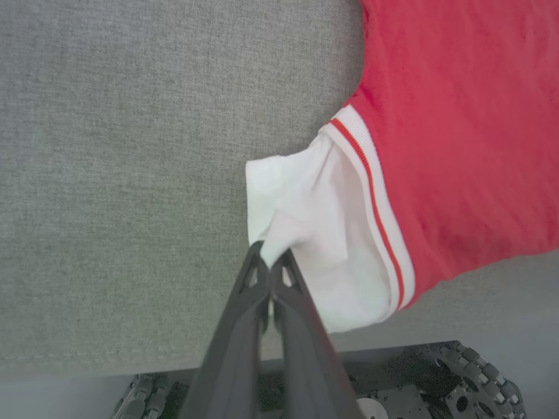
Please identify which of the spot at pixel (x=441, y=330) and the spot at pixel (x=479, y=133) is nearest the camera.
The spot at pixel (x=479, y=133).
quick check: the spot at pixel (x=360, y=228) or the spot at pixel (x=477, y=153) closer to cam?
The spot at pixel (x=360, y=228).
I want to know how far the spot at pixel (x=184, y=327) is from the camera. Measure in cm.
Roughly 15 centimetres.
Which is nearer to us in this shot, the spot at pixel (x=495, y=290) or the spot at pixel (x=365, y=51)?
The spot at pixel (x=365, y=51).
